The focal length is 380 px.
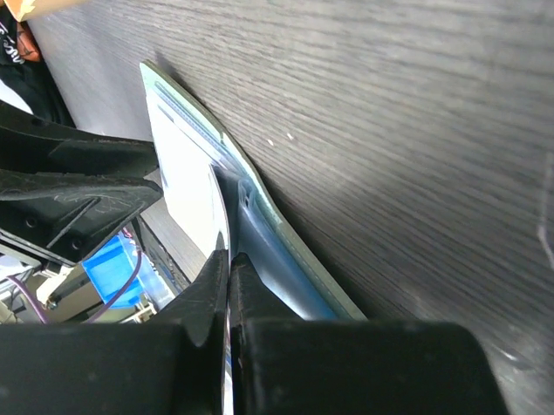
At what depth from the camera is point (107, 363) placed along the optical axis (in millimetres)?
31

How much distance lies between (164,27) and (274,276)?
107 millimetres

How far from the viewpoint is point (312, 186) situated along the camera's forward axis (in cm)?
11.3

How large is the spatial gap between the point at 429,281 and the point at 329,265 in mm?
40

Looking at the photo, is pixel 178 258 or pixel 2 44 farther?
pixel 2 44

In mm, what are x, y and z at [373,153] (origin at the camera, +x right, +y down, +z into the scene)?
(21, -12, 87)

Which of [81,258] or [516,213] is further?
[81,258]

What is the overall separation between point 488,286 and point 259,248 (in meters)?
0.078

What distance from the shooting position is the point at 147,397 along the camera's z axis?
0.030m

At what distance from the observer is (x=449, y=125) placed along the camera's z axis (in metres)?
0.070

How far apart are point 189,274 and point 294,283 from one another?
246 mm

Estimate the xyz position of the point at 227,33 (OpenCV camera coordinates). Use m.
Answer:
(-0.015, -0.052, 0.112)

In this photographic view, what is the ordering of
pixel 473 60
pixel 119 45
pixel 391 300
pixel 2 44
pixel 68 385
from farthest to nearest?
pixel 2 44
pixel 119 45
pixel 391 300
pixel 473 60
pixel 68 385

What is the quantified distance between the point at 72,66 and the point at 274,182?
34.4 centimetres

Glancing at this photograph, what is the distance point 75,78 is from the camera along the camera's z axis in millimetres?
389

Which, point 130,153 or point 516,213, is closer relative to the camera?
point 516,213

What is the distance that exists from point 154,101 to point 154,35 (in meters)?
0.031

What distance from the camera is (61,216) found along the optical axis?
20.8 cm

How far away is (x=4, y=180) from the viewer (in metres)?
0.181

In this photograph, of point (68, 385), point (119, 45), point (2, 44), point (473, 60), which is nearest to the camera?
point (68, 385)

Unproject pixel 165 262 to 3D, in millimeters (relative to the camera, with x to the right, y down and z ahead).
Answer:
(-138, 68, 452)

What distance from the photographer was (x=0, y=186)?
0.178 meters

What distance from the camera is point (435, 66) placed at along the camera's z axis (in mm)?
67
